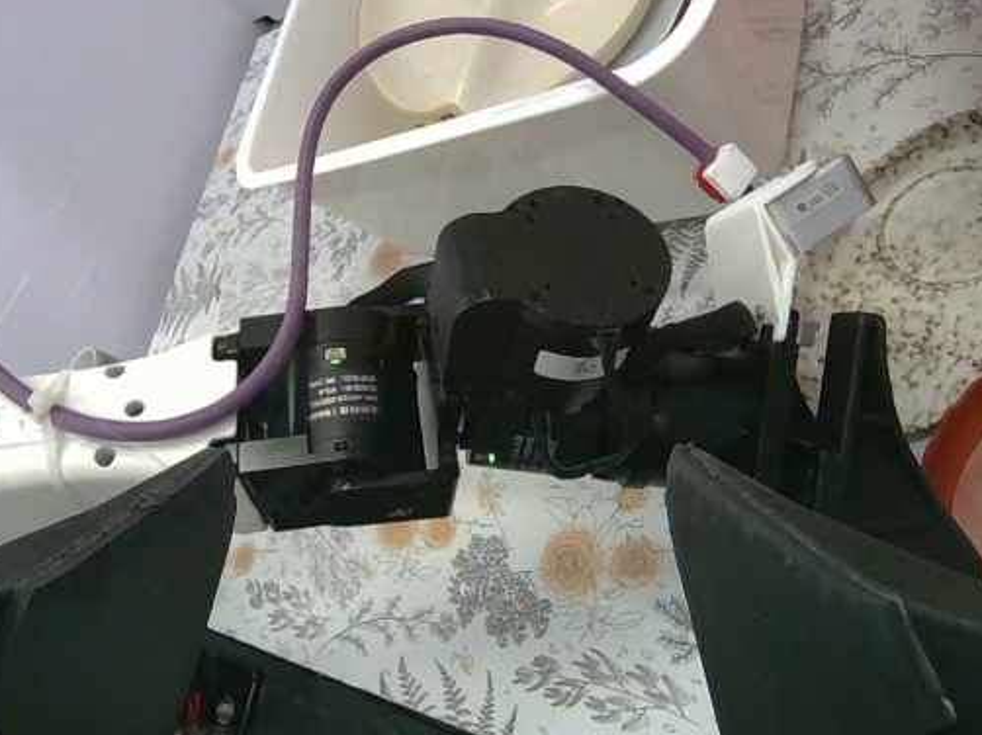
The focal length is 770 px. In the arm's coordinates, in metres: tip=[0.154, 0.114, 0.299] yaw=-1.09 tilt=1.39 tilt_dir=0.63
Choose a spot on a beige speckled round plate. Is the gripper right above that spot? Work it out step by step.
Beige speckled round plate: at (961, 251)
Going straight down, the gripper lands at: (851, 632)
Gap right in the picture ≈ 0.088 m
Gap up in the picture ≈ 0.168 m
Picture right, in the arm's axes = (cos(yaw), sin(yaw)) = (cos(-1.09), sin(-1.09)) = (0.462, -0.887)
Picture up, in the arm's axes = (-sin(yaw), cos(yaw)) = (0.887, 0.462)
Move = gap right · picture right + gap up · picture up = 0.088 · (0.462, -0.887) + 0.168 · (0.887, 0.462) = (0.190, 0.000) m
Goal = tip + move = (0.154, 0.114) + (0.190, 0.000) = (0.344, 0.114) m
Distance to move = √(0.190² + 0.000²) = 0.190 m
Lined up (within 0.02 m)? 0.190 ≥ 0.02, so no
